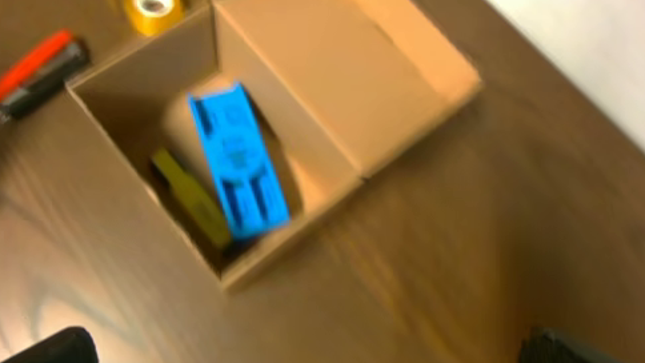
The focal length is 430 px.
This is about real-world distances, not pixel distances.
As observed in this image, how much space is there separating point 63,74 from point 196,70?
130 millimetres

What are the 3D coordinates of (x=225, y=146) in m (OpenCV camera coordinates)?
(-0.086, -0.031, 0.384)

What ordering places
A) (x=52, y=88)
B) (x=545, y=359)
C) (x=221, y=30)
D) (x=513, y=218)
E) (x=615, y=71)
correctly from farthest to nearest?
1. (x=615, y=71)
2. (x=513, y=218)
3. (x=52, y=88)
4. (x=221, y=30)
5. (x=545, y=359)

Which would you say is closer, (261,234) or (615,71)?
(261,234)

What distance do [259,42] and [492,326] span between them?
1.107ft

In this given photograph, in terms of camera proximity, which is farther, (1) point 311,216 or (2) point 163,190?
(2) point 163,190

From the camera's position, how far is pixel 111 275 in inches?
14.61

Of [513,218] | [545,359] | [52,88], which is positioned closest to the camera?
[545,359]

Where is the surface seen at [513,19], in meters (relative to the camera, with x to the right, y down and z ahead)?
(0.228, -0.193, 0.533)

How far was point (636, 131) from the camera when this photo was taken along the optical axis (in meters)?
0.505

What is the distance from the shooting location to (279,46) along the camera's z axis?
363mm

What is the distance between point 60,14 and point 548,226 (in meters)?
0.552

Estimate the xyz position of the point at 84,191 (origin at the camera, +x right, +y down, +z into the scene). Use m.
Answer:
(-0.220, 0.009, 0.389)

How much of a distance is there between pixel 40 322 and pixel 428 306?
346 millimetres

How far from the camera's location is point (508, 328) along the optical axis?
0.417 metres

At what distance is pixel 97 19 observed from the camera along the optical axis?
444 mm

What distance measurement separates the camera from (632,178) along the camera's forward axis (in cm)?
49.4

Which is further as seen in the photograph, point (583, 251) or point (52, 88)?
point (583, 251)

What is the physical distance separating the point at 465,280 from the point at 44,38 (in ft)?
1.592

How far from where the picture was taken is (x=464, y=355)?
1.320ft

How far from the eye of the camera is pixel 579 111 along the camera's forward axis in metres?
0.510

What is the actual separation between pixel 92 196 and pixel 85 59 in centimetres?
14.3

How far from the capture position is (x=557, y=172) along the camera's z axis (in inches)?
18.92
